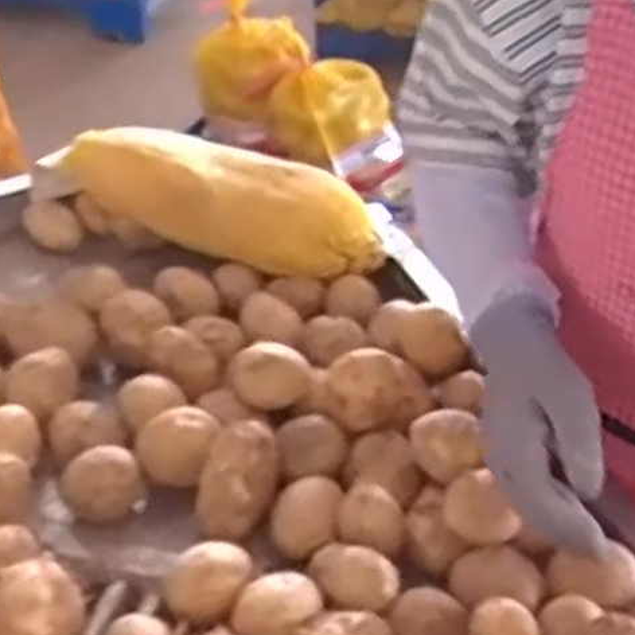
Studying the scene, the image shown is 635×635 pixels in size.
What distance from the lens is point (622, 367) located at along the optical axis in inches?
28.47

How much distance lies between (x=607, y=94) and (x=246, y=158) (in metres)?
0.449

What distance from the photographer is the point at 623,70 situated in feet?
2.097

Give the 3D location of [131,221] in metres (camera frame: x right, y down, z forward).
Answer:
(-0.176, -0.092, 1.025)

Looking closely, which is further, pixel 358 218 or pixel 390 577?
pixel 358 218

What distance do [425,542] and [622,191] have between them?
0.922ft

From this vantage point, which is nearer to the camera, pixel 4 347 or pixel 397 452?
pixel 397 452

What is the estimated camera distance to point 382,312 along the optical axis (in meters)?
0.919

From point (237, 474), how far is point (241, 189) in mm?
321

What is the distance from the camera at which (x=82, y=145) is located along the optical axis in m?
1.010

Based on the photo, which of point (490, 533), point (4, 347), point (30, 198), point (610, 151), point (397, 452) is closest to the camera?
point (610, 151)

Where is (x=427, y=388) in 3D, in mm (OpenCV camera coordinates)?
(90, 58, 866)

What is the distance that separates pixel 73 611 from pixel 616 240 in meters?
0.428

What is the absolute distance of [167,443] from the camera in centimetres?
80.6

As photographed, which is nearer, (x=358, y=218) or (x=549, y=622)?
(x=549, y=622)

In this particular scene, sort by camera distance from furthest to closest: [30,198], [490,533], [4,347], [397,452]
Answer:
[30,198], [4,347], [397,452], [490,533]

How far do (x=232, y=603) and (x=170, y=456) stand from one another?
0.447 feet

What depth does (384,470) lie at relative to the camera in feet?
2.699

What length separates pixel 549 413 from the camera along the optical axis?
0.650m

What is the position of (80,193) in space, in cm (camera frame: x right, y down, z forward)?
(-23.0, -12.2, 105.4)

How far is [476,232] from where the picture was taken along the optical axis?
0.742 m

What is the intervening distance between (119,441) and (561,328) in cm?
35.0

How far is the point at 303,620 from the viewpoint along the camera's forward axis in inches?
27.13
